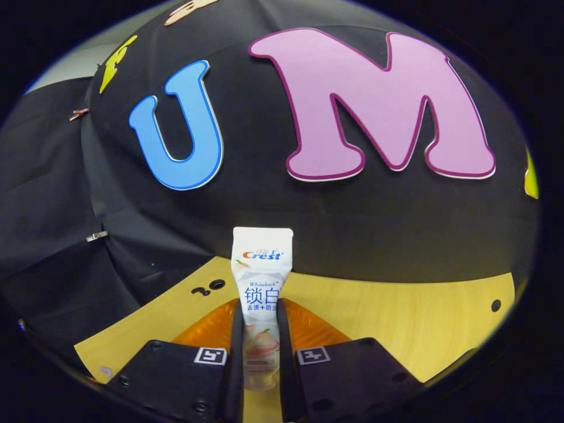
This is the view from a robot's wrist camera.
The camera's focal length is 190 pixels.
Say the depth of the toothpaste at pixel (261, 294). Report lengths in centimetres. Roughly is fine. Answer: 12 centimetres
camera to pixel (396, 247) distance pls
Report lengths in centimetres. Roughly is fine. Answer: 33 centimetres
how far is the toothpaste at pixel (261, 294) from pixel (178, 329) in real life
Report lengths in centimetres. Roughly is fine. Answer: 41 centimetres
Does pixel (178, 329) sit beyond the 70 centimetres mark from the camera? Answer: no
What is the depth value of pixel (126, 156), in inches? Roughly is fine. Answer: 17 inches
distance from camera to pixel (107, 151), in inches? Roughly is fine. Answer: 18 inches
